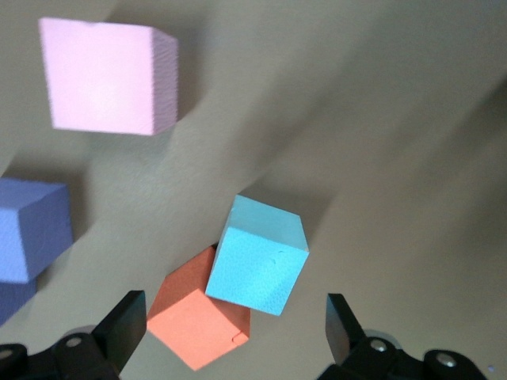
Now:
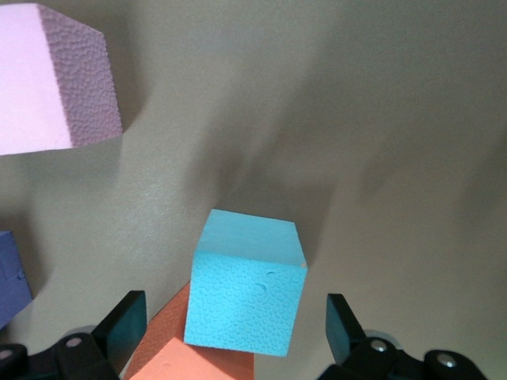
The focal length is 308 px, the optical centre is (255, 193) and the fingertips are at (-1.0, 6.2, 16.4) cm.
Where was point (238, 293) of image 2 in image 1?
[254, 263]
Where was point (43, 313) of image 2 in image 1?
[79, 257]
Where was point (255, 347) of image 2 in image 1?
[258, 305]
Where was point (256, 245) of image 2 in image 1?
[272, 229]
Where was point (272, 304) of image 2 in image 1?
[277, 275]
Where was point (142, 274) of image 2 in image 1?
[169, 236]
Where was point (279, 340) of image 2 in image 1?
[277, 302]
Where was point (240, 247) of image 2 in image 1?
[260, 229]
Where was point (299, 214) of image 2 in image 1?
[304, 210]
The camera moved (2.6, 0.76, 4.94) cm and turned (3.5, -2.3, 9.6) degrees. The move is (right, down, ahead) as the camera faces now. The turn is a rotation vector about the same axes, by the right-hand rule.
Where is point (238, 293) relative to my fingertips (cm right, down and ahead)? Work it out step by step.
Same point in image 1: (254, 263)
Lens distortion: small
With the camera's turn undone = (254, 263) rotated by (-3.5, 2.3, -9.6) degrees = (280, 281)
Disparity in x = 280 - 238 = 42 px
Pixels from centre = 280 - 255 = 25 px
Depth = (focal length · move right - pixels from centre · move ahead) / disparity = (308 · 2.6 - 25 · 4.94) / 42 = (800.8 - 123.5) / 42 = 677.3 / 42 = 16.1 cm
Right of the camera = (x - centre x) · depth / focal length = (238 - 255) · 16.1 / 308 = -0.9 cm
Down from the camera = (y - centre y) · depth / focal length = (293 - 193) · 16.1 / 308 = 5.2 cm
From the fingertips = (right, down, depth) - fingertips = (-0.9, 5.2, 16.1) - (-1.0, 6.2, 16.4) = (0.1, -1.0, -0.3) cm
Between the fingers? yes
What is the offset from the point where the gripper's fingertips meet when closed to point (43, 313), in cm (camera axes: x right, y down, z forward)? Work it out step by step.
Same point in image 1: (79, 257)
Lens distortion: small
With the camera's turn undone = (79, 257) rotated by (-3.5, 2.3, -9.6) degrees = (107, 303)
Disparity in x = 107 - 43 = 64 px
Pixels from centre = 107 - 255 = -148 px
Depth = (focal length · move right - pixels from centre · move ahead) / disparity = (308 · 2.6 - (-148) · 4.94) / 64 = (800.8 - (-731.12)) / 64 = 1531.92 / 64 = 23.9 cm
Right of the camera ≈ -16.7 cm
Down from the camera ≈ 9.4 cm
From the fingertips = (right, down, depth) - fingertips = (-16.7, 9.4, 23.9) - (-1.0, 6.2, 16.4) = (-15.7, 3.2, 7.5) cm
Between the fingers? no
